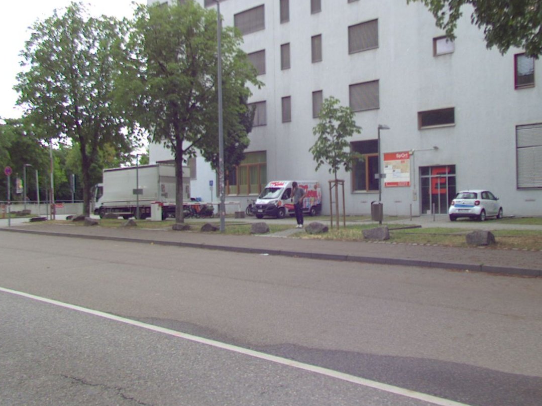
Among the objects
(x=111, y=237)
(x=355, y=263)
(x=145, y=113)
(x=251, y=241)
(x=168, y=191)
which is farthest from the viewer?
(x=168, y=191)

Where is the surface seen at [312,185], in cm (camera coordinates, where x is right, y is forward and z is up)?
(289, 3455, 120)

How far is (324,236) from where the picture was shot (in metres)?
15.0

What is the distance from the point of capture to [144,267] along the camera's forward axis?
1068 centimetres

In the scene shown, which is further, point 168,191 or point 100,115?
point 168,191

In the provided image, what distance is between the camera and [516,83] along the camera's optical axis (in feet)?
88.6

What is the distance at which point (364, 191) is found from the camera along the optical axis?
3350 cm

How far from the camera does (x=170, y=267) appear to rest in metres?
10.5

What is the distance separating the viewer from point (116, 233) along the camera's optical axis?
62.0 feet

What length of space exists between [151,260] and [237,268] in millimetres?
2760

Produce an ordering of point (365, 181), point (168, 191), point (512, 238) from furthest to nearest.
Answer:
1. point (365, 181)
2. point (168, 191)
3. point (512, 238)

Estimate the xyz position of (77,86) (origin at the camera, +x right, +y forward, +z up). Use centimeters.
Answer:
(-930, 2439, 549)

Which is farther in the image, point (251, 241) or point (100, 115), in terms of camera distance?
point (100, 115)

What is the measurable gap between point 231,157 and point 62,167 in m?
52.0

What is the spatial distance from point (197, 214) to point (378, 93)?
14.8 metres

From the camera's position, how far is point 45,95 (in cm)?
2529

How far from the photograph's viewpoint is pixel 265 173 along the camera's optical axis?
39633 mm

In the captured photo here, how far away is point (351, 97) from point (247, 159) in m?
10.8

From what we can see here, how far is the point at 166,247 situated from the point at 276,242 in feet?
10.9

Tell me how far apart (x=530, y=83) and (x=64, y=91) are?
26.7 meters

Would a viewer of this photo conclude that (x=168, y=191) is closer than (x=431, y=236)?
No

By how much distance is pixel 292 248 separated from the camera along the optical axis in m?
12.4

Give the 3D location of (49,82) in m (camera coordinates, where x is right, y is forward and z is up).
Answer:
(-10.75, 24.63, 5.71)
